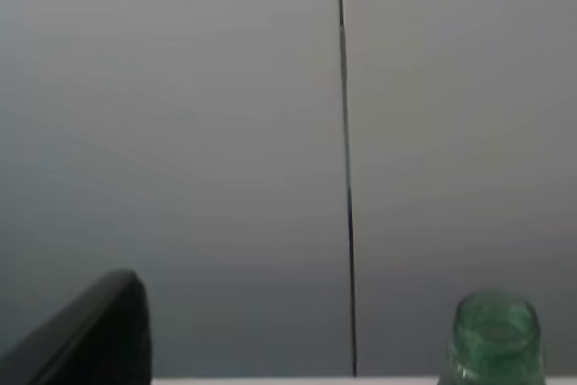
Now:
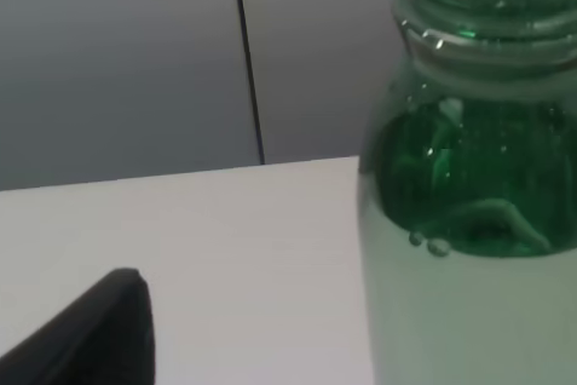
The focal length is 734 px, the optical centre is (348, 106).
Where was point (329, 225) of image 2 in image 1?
out of view
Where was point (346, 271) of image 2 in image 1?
out of view
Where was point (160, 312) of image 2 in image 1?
out of view
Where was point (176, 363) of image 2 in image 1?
out of view
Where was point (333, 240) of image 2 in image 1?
out of view
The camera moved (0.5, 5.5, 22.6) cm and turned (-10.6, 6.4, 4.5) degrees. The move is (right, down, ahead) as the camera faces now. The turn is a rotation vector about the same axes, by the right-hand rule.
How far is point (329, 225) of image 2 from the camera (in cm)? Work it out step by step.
Same point in image 1: out of view, so can't triangulate
Depth by eye ~ 39.0 cm
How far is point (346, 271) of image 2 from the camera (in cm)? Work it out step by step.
Same point in image 1: out of view, so can't triangulate
Depth by eye ~ 36.2 cm
